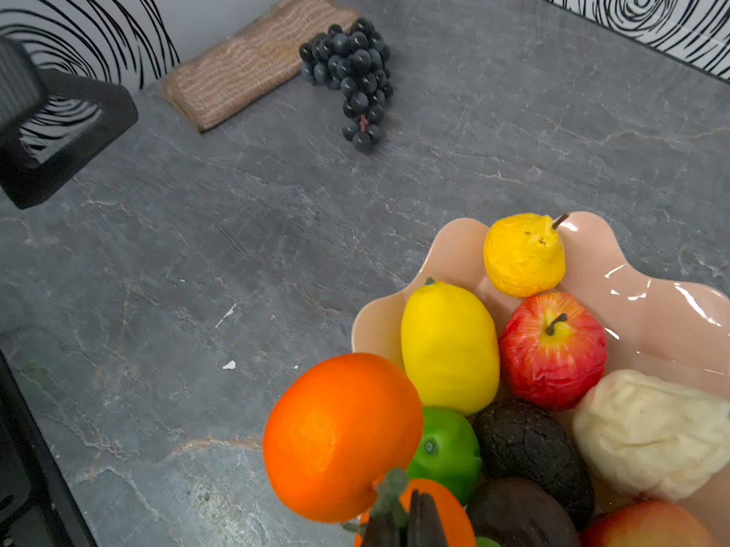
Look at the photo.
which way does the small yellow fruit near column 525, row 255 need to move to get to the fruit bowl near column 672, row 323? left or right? right
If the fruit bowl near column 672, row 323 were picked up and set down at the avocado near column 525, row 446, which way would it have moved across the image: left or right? left
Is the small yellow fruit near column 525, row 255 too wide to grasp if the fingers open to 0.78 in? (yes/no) yes
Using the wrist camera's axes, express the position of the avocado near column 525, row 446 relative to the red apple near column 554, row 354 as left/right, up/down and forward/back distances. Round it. left: 1 in; down: 2 in; back: 0 in
